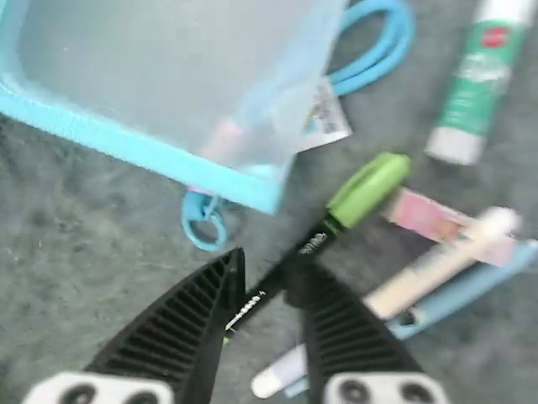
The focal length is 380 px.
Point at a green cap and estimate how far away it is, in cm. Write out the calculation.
Pixel: (380, 177)
Edge pixels: (335, 218), (403, 155)
Size in the image = √((403 − 335)² + (218 − 155)²) = 93 px
True size ≈ 4.1 cm
Distance from the camera = focal length × true size / size in the image = 380 × 4.1 / 93 = 16.8 cm
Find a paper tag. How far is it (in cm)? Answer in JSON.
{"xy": [415, 212], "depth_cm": 16.9}
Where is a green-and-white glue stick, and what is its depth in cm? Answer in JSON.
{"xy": [481, 79], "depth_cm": 16.1}
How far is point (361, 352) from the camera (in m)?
0.086
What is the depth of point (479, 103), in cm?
16.1
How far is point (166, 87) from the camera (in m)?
0.166
